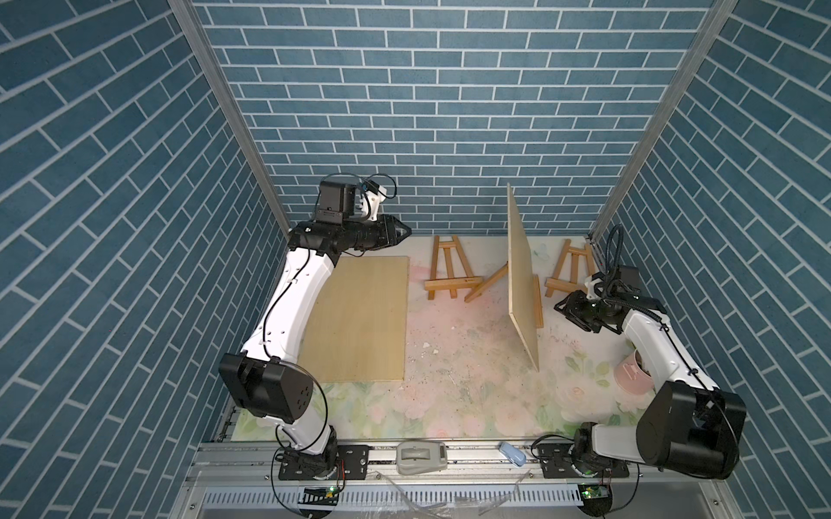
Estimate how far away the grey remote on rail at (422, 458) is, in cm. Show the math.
True size: about 7.7 cm
Opposite edges: (422, 441), (422, 475)
Size in pixels = 475 - 441 = 34 px
Focal length: about 320 px
Distance = focal length * true size / size in pixels = 320 * 7.7 / 34 = 72.5 cm
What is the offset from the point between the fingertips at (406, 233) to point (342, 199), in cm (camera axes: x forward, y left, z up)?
-17.1, 10.3, 4.7
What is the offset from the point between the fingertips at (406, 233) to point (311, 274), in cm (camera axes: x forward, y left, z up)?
-25.7, 12.6, -8.9
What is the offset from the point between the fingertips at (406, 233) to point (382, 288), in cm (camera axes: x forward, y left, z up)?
30.5, 10.4, -15.3
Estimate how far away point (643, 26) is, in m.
0.753
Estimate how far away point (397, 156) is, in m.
1.009
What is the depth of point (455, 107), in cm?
89.1
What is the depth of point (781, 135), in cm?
60.6
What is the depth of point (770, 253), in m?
0.628
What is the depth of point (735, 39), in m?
0.701
